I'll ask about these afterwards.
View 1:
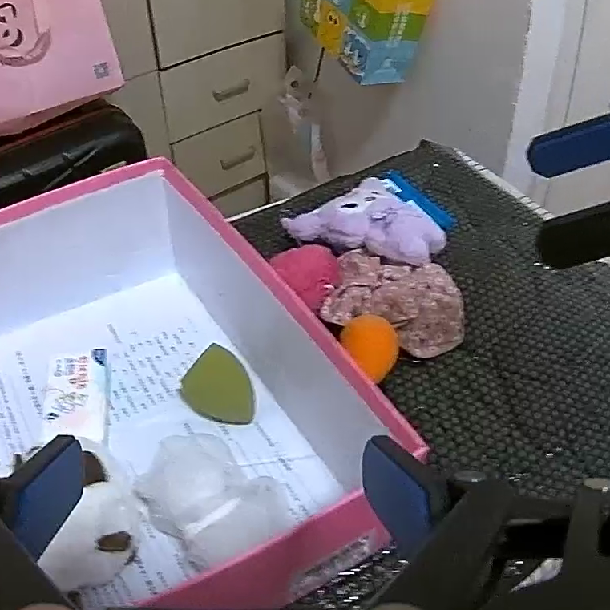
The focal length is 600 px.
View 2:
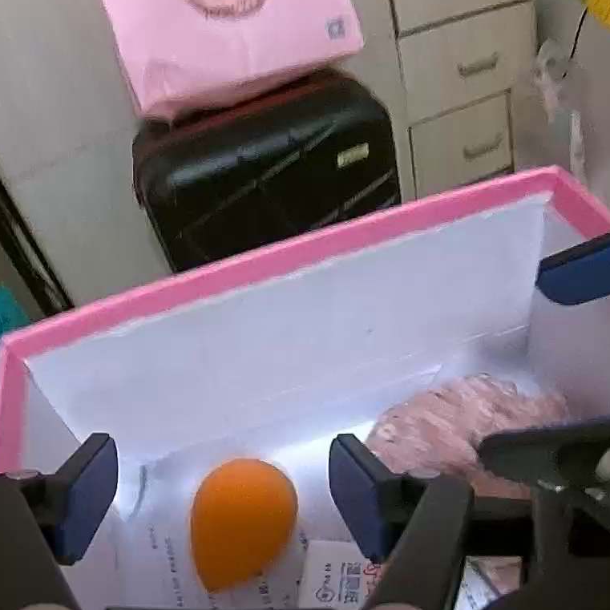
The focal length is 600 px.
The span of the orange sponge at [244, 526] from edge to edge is 1.6 inches.
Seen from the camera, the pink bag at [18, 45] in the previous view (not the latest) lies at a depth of 34.6 inches.
